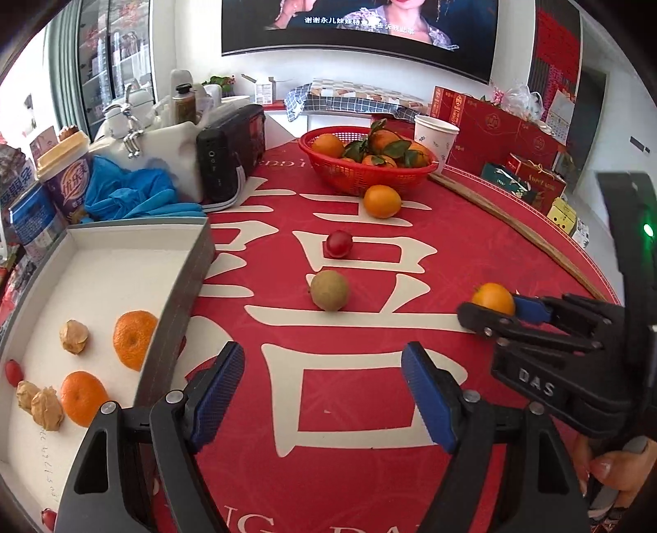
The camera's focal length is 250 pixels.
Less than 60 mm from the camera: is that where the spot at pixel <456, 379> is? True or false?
False.
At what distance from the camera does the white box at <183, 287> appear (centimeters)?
I'd estimate 14.4 cm.
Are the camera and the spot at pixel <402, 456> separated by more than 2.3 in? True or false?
True.
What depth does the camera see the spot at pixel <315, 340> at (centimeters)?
I'd say 15.4 cm.
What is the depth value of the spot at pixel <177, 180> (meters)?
Maybe 0.222 m.
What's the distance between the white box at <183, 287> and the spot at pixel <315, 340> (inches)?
Best guess: 3.6 in.
